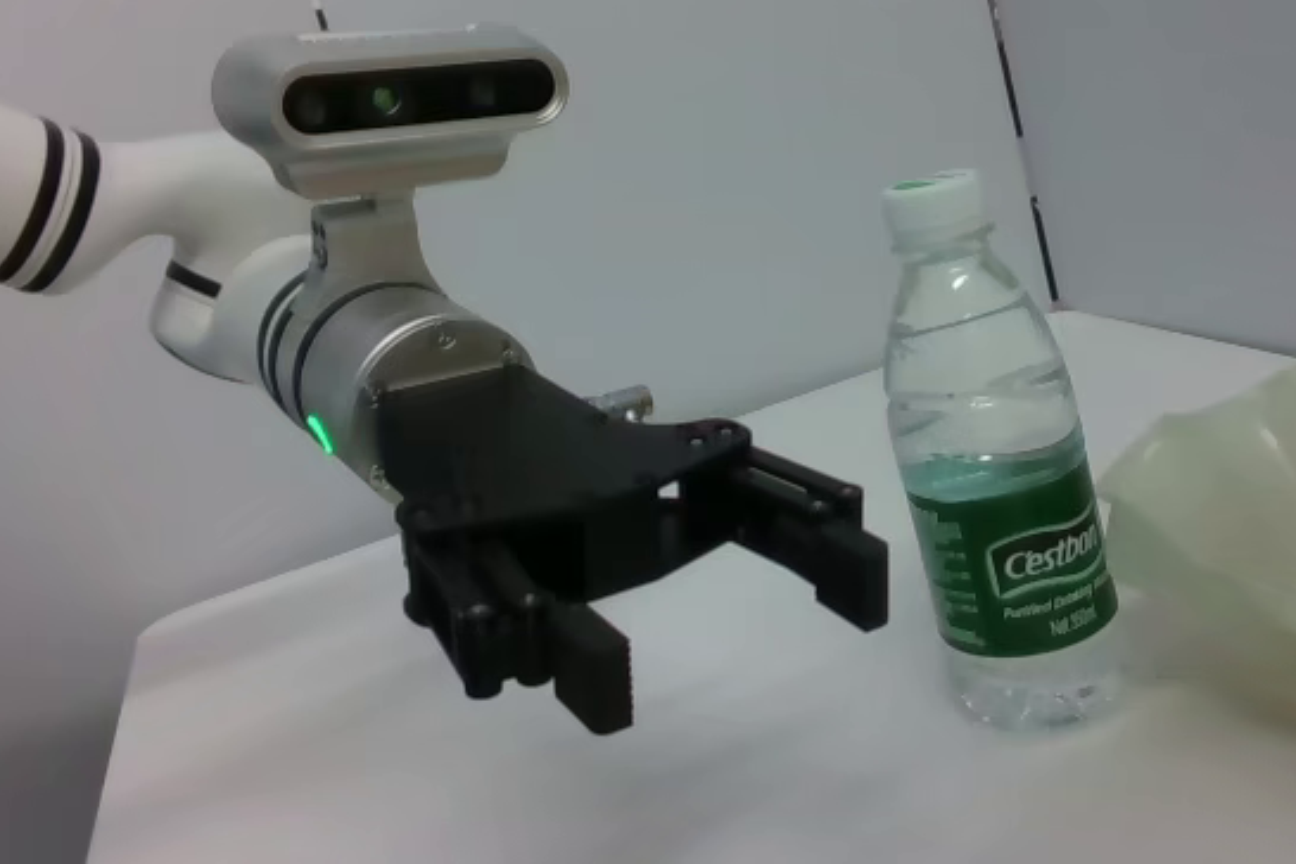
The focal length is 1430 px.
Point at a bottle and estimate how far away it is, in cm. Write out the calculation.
Position in the image: (1007, 511)
Opposite edges: (932, 179), (1049, 724)
Size in pixels = √((1049 − 932)² + (724 − 179)²) = 557 px
Actual size ≈ 17.6 cm
Depth = focal length × actual size ÷ size in pixels = 1430 × 17.6 ÷ 557 = 45.2 cm
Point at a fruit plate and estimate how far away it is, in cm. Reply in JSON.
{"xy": [1244, 535], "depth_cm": 51.6}
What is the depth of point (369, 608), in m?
0.725
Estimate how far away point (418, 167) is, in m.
0.374
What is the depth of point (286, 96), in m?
0.338
